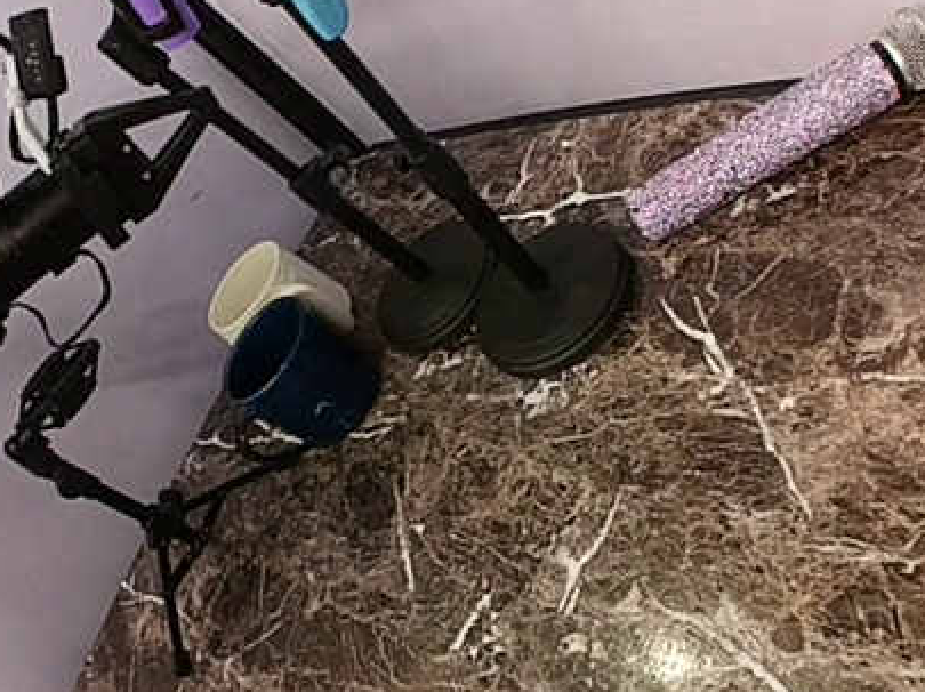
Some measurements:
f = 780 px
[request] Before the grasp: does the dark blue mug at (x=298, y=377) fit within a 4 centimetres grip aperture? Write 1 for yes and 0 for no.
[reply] 0
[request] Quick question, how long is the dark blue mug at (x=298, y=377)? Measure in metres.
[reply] 0.116 metres
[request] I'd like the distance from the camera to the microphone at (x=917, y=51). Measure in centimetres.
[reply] 36.4 centimetres
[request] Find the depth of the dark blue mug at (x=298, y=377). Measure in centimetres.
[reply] 53.7 centimetres
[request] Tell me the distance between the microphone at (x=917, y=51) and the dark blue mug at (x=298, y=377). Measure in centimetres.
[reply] 44.9 centimetres
